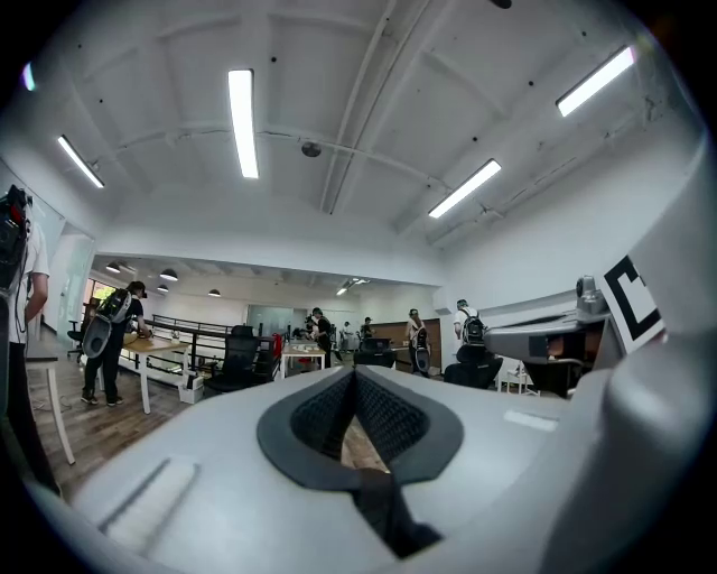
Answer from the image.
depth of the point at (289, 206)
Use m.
Approximately 3.079 meters.
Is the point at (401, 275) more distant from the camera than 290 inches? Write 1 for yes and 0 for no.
0
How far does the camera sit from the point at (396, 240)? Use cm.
380.9 centimeters or so.
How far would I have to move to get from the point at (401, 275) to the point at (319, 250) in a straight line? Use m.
1.812 meters
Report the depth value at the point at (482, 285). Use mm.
That's 3057 millimeters.
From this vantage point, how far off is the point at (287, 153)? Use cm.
It's about 214.8 centimeters away.
